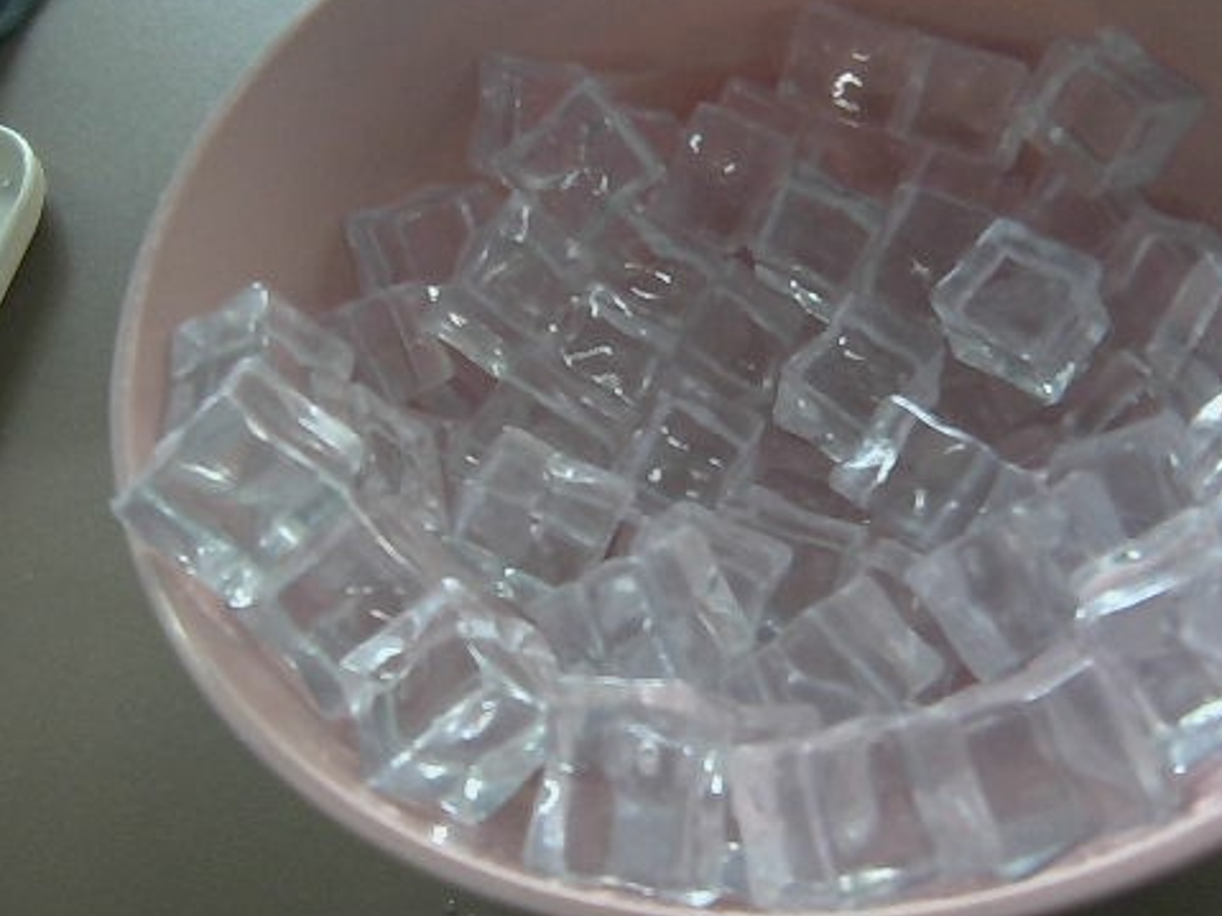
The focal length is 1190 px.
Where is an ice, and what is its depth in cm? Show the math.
Pixel: (1021, 312)
Edges: (953, 272), (1095, 343)
Apparent span = sqrt((1095 - 953)^2 + (343 - 272)^2) = 159 px
Actual span ≈ 2.7 cm
Distance = focal length * actual span / apparent span = 1190 * 2.7 / 159 = 20.2 cm
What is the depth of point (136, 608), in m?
0.273
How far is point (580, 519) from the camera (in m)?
0.193
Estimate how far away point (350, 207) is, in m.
0.225
